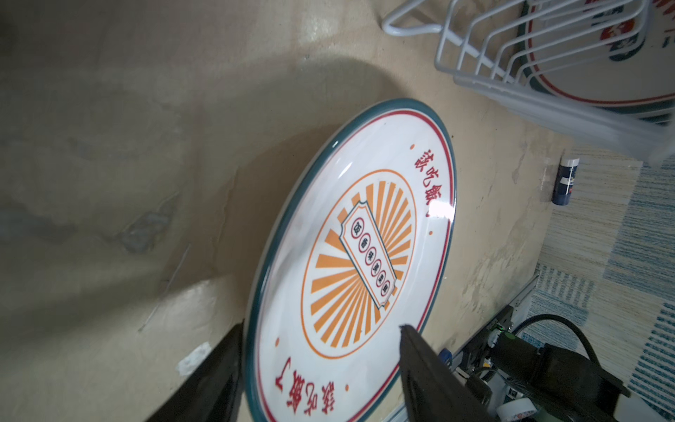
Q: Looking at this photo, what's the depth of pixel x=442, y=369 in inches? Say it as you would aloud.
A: three inches
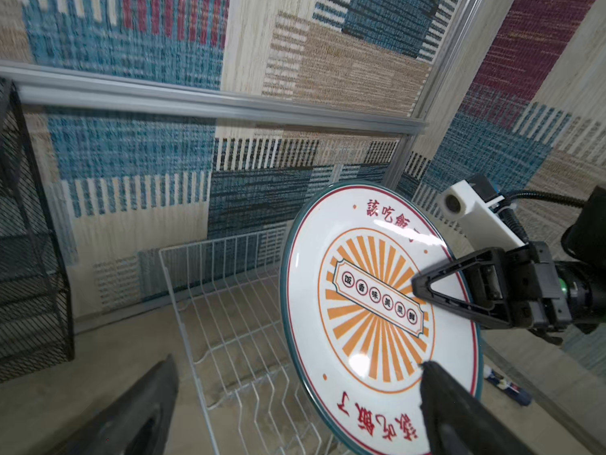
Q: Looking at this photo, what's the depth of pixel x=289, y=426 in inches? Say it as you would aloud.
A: seventeen inches
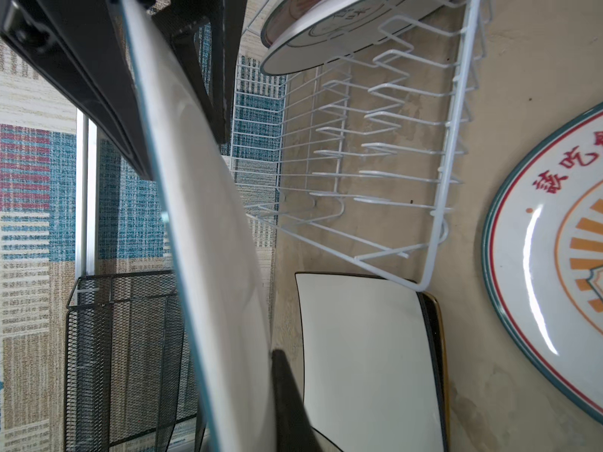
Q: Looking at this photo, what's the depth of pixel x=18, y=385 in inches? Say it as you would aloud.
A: fifteen inches
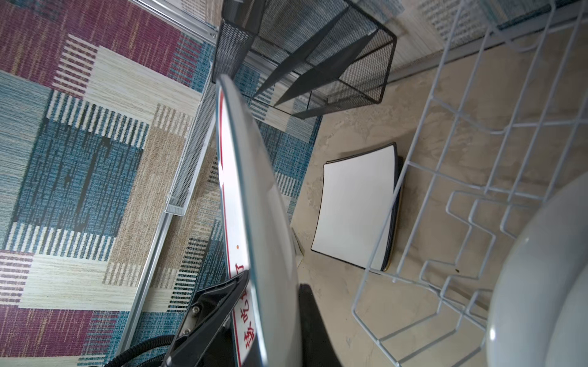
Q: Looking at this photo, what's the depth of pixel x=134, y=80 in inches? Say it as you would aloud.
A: twenty-three inches
